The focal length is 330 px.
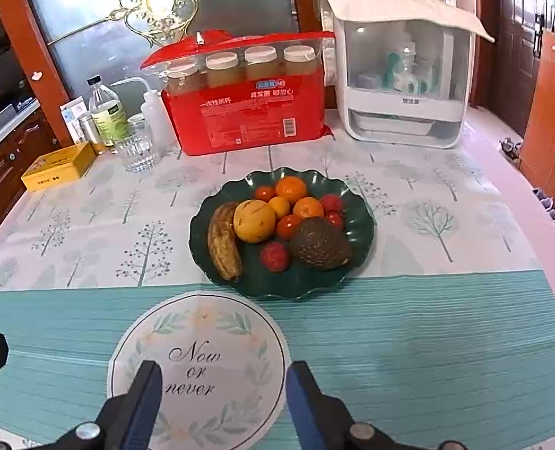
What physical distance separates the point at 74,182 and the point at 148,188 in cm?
23.6

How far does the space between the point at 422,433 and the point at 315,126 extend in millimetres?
533

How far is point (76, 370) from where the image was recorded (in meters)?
0.299

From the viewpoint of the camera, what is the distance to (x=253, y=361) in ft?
1.009

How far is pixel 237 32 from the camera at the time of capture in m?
0.647

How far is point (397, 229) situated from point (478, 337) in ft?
0.603

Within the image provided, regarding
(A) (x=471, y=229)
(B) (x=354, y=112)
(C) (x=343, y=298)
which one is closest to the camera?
(C) (x=343, y=298)

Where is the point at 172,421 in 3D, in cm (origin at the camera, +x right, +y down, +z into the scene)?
(-9.8, 18.9, 26.0)

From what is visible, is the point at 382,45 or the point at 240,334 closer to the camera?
the point at 240,334

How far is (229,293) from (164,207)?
21.7cm

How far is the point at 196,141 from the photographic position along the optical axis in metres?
0.592

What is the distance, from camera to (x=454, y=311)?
13.12 inches

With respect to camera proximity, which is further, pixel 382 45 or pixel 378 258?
pixel 382 45

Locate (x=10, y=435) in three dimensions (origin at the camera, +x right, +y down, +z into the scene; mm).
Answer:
(-317, 242, 225)

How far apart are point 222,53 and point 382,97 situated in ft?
0.922

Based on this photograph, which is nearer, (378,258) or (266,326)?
(266,326)

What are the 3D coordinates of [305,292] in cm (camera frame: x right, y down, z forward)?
(3.0, 7.1, 33.6)

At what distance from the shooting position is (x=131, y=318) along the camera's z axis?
13.90 inches

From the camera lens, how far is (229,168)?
57.4cm

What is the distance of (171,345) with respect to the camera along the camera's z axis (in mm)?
324

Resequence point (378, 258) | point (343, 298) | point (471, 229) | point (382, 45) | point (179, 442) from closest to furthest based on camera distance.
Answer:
1. point (179, 442)
2. point (343, 298)
3. point (378, 258)
4. point (471, 229)
5. point (382, 45)

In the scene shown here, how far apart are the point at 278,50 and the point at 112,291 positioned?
0.470 meters

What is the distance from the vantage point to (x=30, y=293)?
1.293 feet
